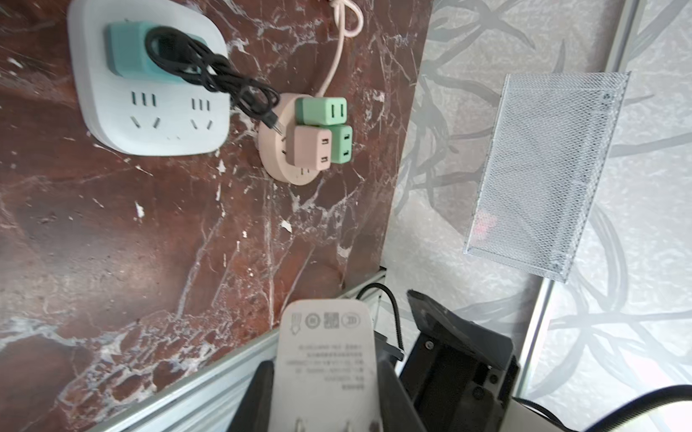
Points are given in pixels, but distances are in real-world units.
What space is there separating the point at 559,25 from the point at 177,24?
73.5 centimetres

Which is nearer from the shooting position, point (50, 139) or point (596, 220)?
point (50, 139)

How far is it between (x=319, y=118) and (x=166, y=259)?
0.199 m

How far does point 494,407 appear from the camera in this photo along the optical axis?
7.21 inches

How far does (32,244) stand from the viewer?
0.578 ft

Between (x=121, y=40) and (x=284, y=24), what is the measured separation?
0.202 meters

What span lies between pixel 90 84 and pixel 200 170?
10.8 centimetres

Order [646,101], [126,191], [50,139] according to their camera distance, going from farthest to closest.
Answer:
1. [646,101]
2. [126,191]
3. [50,139]

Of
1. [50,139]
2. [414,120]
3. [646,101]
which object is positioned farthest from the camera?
[414,120]

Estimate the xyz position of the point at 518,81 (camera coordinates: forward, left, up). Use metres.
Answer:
(0.563, -0.331, 0.244)

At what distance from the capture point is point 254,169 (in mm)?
324

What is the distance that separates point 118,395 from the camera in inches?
9.70

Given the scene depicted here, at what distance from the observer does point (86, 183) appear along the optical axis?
19.3cm

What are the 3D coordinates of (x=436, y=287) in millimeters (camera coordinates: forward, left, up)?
(752, -235, -175)

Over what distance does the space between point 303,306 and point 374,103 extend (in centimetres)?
50.1

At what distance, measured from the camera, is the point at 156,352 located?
0.883 ft

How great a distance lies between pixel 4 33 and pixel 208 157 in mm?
140

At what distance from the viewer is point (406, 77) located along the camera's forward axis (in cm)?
62.8

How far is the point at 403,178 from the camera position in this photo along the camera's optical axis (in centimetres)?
77.8

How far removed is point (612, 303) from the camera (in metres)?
0.586

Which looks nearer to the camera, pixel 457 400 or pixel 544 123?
pixel 457 400

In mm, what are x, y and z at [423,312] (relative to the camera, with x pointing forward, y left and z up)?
(190, -51, -60)

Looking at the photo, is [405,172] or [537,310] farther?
[405,172]
